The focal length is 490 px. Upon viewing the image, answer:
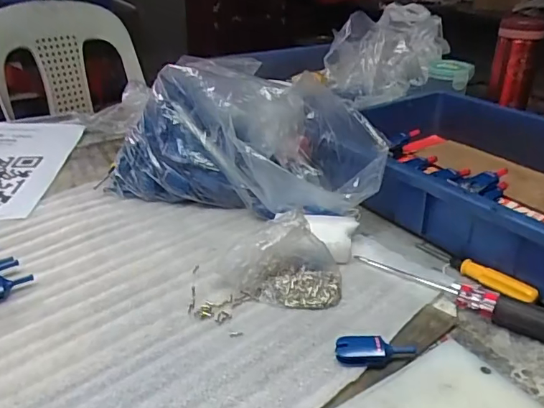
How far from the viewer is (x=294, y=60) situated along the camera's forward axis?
1050 millimetres

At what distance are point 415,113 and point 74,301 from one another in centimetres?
55.4

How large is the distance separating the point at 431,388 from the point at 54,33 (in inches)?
47.32

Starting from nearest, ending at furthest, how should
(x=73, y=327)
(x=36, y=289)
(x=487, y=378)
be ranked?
(x=487, y=378) < (x=73, y=327) < (x=36, y=289)

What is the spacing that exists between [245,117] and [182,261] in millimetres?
179

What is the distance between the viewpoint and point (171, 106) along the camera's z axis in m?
0.572

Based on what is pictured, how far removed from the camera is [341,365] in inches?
13.93

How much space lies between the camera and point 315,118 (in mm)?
562

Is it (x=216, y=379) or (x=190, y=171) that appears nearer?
(x=216, y=379)

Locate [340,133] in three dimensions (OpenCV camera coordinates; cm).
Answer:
(7.8, -7.9, 55.1)

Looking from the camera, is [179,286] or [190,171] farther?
[190,171]

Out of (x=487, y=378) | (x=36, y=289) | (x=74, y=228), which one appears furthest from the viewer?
(x=74, y=228)

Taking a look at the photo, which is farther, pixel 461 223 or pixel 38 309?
pixel 461 223

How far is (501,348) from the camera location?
1.246 feet

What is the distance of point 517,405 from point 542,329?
81 millimetres

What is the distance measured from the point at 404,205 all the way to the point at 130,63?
1.051m

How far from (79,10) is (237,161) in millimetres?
927

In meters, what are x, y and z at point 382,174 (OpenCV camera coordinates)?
(0.114, -0.030, 0.499)

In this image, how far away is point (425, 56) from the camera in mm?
886

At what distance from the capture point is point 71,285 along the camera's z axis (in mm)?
438

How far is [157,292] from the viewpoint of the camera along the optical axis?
0.425 metres

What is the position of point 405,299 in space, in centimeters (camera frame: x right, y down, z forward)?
(11.5, 8.2, 41.9)

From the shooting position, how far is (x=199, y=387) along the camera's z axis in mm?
337
